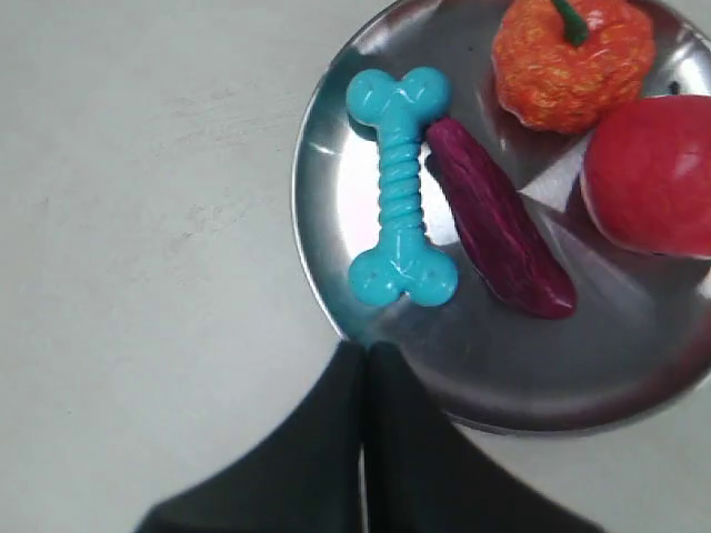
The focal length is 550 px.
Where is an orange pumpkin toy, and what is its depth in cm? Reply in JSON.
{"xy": [573, 56], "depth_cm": 27.4}
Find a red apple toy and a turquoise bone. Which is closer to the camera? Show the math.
Red apple toy: at (650, 172), depth ≈ 24.5 cm
Turquoise bone: at (401, 188), depth ≈ 29.7 cm
Compare the depths: 24.5 < 29.7
Closer to the camera: red apple toy
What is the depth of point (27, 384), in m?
0.327
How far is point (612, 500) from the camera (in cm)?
29.0
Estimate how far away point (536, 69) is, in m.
0.279
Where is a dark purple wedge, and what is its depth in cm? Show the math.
Location: (500, 223)
Edge pixels: (432, 125), (550, 319)
Size in pixels = sqrt((550 - 432)^2 + (319 - 125)^2) = 227 px
Actual size ≈ 11.9 cm
Depth = focal length * actual size / size in pixels = 550 * 11.9 / 227 = 28.8 cm
